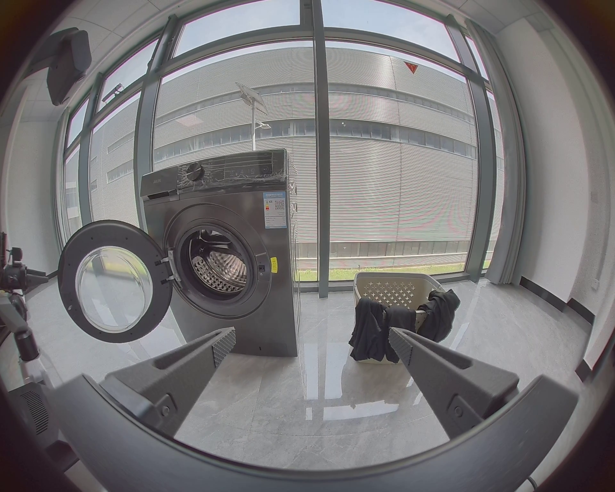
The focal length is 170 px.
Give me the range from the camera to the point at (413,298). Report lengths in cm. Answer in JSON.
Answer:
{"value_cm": 72.9}
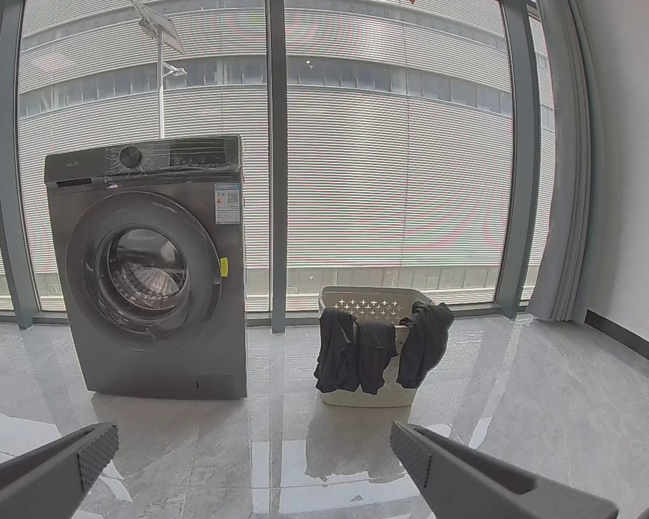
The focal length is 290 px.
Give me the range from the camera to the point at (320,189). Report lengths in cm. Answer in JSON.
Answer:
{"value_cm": 145.9}
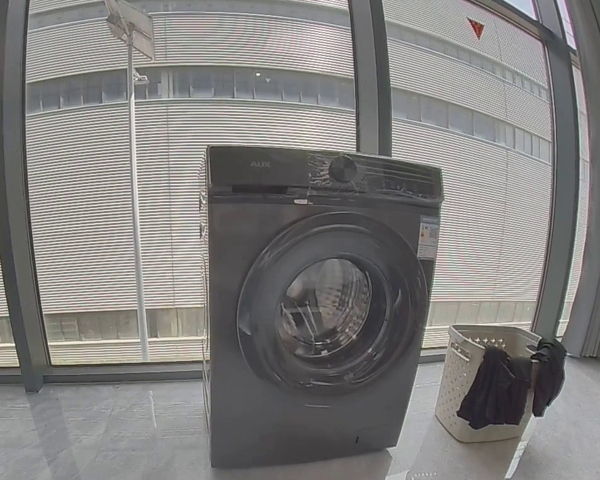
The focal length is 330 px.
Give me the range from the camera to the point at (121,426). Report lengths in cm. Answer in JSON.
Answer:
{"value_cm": 85.6}
